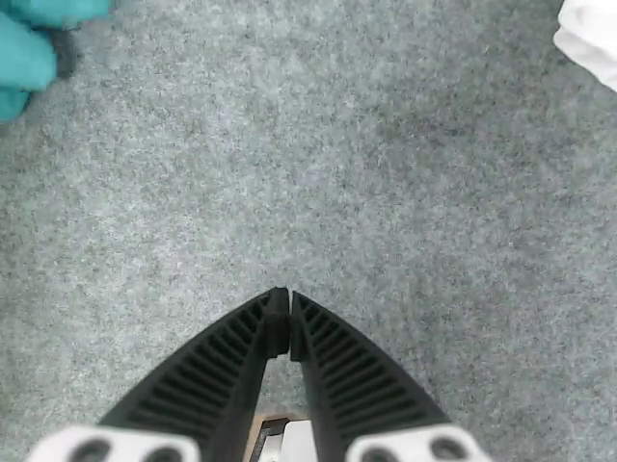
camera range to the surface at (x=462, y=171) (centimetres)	20
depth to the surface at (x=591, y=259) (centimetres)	20
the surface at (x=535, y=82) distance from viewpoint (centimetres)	19
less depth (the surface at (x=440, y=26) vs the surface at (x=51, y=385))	surface at (x=440, y=26)
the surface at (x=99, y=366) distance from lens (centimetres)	23
